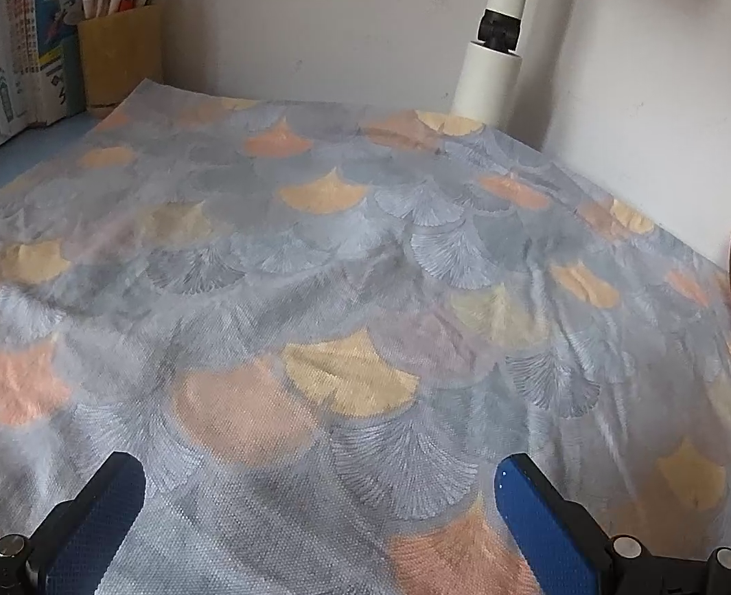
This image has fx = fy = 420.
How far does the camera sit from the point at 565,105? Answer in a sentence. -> It's about 13.8 inches away.
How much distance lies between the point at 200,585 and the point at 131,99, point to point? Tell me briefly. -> About 17.2 inches, straight-line.
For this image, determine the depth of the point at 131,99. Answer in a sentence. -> I'd estimate 13.9 inches.
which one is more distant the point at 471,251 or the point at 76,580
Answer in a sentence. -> The farther one is the point at 471,251.
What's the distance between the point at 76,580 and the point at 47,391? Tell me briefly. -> Approximately 4.2 inches.
